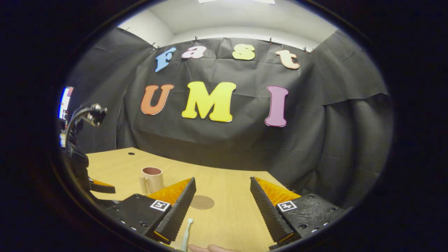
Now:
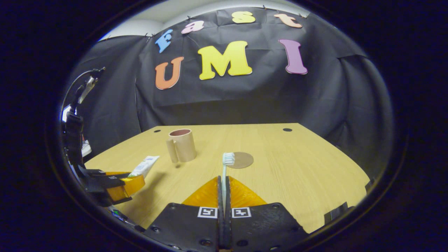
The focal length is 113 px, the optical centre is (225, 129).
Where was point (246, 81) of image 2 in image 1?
[224, 129]
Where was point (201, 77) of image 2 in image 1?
[183, 114]
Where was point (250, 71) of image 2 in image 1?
[230, 119]
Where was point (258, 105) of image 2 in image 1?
[229, 152]
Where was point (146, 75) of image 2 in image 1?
[136, 92]
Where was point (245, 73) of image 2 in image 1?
[224, 120]
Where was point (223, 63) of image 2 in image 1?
[207, 105]
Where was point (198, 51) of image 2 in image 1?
[188, 84]
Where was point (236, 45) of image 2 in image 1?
[224, 87]
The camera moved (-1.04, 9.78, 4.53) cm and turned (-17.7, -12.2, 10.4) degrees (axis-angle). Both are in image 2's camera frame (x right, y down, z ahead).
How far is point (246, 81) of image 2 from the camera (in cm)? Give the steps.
Match in image 1: (224, 129)
Lens distortion: too large to triangulate
Estimated depth ≈ 63.8 cm
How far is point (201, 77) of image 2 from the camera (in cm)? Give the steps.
Match in image 1: (183, 114)
Lens distortion: too large to triangulate
Estimated depth ≈ 71.1 cm
